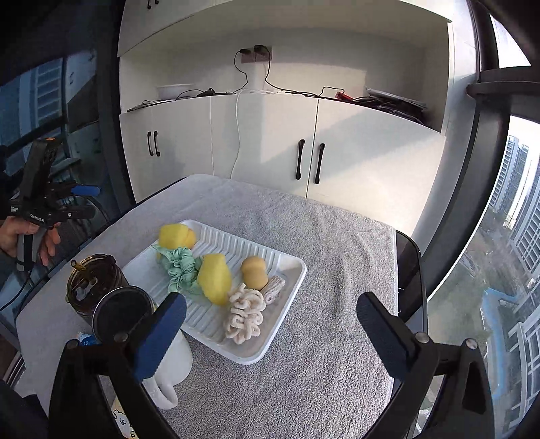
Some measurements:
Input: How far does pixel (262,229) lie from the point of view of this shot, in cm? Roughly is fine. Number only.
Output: 45
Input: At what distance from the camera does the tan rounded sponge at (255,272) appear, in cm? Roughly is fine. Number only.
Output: 31
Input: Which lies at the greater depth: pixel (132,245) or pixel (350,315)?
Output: pixel (132,245)
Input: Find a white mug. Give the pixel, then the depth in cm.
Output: (170,368), 17 cm
